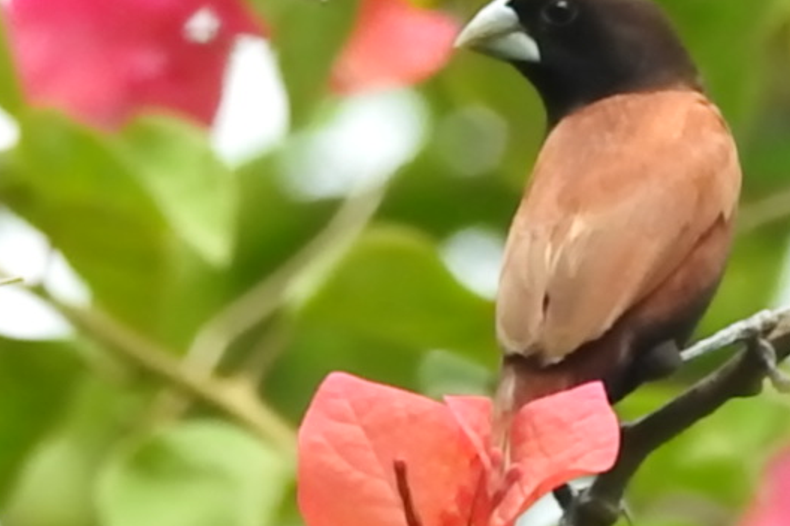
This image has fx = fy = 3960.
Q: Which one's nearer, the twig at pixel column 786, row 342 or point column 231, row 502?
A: The twig at pixel column 786, row 342.
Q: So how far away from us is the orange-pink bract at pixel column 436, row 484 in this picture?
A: 25.4 in.
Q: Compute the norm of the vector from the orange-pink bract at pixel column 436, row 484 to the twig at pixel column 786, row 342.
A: 2.7 in.
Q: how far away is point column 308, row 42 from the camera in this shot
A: 38.9 in.
